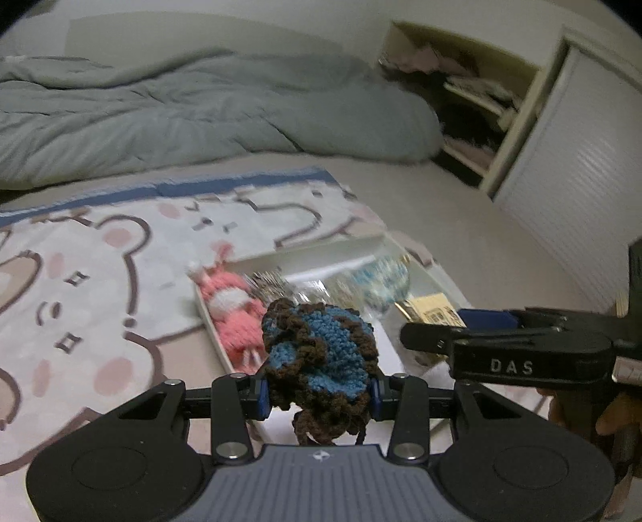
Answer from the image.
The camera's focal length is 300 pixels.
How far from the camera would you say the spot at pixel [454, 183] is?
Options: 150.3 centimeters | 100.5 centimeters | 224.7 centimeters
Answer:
100.5 centimeters
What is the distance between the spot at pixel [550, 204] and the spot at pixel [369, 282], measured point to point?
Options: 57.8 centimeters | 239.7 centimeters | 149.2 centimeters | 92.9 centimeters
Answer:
92.9 centimeters
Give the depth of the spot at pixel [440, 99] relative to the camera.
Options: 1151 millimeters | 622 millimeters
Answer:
1151 millimeters
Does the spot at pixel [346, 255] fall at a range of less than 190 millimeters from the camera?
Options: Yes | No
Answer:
No
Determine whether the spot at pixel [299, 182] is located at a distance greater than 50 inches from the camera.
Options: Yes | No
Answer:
No
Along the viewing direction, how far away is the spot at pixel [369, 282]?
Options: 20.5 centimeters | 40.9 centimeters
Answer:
40.9 centimeters
